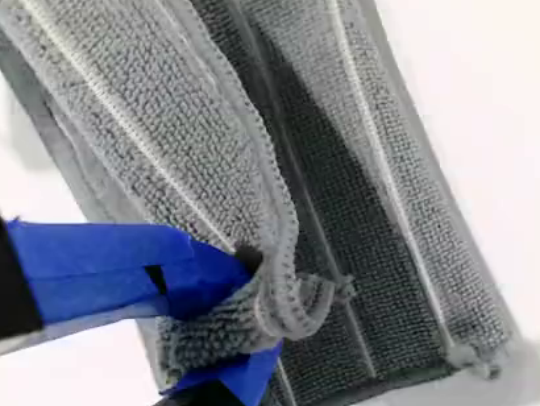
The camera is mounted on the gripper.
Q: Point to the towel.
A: <337, 162>
